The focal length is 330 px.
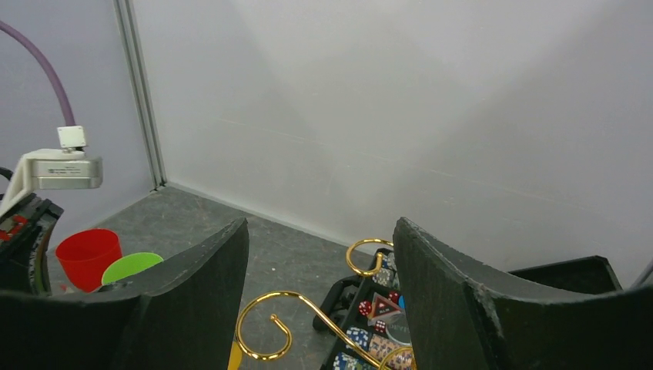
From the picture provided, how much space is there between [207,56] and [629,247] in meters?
0.938

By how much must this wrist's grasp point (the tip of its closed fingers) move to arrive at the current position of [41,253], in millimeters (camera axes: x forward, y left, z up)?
(120, 230, -39)

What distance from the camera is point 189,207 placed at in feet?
2.981

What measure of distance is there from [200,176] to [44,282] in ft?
2.340

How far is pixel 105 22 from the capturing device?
2.566 feet

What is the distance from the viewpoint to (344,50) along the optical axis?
2.132ft

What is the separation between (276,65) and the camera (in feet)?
2.373

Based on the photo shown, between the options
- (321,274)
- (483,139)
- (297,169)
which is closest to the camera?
(483,139)

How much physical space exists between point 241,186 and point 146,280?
0.861 meters

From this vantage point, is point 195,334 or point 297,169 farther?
point 297,169

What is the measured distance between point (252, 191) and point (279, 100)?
27.7 centimetres

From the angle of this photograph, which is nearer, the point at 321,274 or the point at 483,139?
the point at 483,139

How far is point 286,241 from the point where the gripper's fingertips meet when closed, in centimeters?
67.9

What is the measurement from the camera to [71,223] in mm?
839

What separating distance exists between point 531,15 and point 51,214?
660mm

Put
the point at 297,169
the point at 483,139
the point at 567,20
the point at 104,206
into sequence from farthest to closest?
the point at 104,206
the point at 297,169
the point at 483,139
the point at 567,20

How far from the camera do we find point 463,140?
628 millimetres

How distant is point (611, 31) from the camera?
47.7 cm

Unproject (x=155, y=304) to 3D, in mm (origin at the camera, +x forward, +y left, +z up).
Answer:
(66, 34, -24)

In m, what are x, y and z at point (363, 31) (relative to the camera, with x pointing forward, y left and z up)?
(0.621, -0.072, 0.290)

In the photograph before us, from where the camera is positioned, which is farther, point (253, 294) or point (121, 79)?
point (121, 79)

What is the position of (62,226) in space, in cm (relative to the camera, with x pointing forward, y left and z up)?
(82.0, 65.2, -10.0)

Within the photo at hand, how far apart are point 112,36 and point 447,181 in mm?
856

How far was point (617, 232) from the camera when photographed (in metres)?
0.581

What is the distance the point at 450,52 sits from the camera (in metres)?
0.576

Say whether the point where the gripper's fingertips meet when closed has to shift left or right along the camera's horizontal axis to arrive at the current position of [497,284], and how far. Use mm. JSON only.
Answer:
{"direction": "right", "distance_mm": 41}

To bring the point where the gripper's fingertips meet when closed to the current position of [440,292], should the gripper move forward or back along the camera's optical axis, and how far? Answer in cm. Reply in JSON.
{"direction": "back", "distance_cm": 6.0}
